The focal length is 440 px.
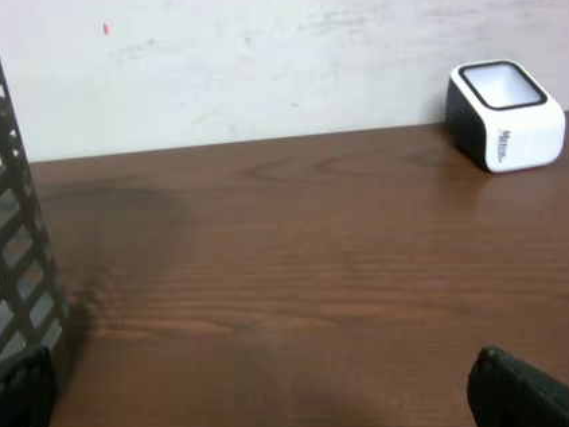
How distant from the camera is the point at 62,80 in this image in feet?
1.85

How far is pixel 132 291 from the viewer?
14.49 inches

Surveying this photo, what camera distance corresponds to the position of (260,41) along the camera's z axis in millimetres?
553

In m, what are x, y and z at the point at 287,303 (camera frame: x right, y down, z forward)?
(0.002, 0.071, 0.344)

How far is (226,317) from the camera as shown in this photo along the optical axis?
1.103 ft

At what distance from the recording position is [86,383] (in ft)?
0.96

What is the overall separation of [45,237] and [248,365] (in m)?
0.15

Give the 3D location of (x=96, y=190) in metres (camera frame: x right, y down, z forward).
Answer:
(-0.235, -0.028, 0.530)

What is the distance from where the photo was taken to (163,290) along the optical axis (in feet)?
1.20

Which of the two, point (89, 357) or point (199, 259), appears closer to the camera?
point (89, 357)

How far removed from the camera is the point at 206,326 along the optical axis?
1.081 ft

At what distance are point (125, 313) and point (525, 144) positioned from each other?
0.43 meters

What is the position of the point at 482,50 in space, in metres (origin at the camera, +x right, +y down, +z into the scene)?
(0.252, -0.208, 0.572)

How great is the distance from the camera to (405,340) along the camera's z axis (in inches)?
12.11

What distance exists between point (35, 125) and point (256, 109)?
0.31 metres

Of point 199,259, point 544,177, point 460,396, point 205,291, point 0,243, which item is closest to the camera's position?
point 0,243

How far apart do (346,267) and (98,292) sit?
21.4cm

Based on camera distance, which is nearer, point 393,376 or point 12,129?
point 12,129

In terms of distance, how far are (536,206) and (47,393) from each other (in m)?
0.45

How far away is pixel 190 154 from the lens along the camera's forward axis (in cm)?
59.8

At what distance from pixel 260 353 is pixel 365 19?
43.0 centimetres

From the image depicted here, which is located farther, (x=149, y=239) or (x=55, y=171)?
(x=55, y=171)

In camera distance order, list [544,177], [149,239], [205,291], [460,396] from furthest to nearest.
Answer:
[544,177] → [149,239] → [205,291] → [460,396]
